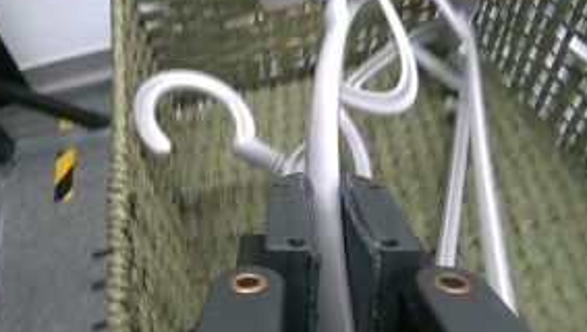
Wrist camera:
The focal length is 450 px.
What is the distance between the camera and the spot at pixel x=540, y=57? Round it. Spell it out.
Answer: Thirty centimetres
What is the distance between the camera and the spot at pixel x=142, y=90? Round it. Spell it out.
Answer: Twenty-three centimetres
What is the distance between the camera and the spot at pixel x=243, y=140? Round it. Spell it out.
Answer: Twenty-four centimetres
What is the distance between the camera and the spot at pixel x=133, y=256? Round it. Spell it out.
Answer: Fifteen centimetres
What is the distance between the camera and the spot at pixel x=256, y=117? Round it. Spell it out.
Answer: Thirty-five centimetres
